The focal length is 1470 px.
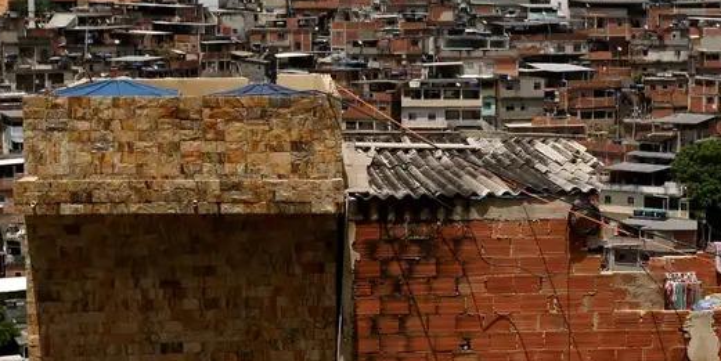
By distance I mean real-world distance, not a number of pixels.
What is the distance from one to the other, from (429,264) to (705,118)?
48.0 metres

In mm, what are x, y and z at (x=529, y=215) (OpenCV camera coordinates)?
(1084, 222, 9395)

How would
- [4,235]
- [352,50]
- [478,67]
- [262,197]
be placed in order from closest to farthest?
[262,197] < [4,235] < [478,67] < [352,50]

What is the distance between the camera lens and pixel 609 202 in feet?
164

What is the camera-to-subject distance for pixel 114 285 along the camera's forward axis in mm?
9069

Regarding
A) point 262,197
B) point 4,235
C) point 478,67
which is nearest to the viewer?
point 262,197

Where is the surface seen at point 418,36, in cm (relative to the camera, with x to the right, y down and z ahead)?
(297, -733, 7489)

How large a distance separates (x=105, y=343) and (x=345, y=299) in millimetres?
1487

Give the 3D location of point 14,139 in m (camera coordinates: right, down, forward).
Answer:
(-13.41, -1.61, 58.17)

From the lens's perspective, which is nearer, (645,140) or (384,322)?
(384,322)

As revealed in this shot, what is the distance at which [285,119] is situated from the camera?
9.04 m

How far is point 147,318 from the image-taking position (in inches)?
358

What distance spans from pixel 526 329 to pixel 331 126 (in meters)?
1.85

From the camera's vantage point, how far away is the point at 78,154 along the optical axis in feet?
29.3

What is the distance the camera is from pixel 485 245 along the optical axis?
30.8ft

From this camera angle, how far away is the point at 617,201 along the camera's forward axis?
164 feet

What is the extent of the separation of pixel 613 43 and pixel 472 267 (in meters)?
65.5

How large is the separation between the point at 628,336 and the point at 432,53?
61076 mm

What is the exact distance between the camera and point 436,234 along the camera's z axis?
9.38 meters

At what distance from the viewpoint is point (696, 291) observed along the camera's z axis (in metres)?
11.1

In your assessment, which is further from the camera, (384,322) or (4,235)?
(4,235)

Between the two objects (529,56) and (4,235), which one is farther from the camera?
(529,56)

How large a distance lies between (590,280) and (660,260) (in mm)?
2994
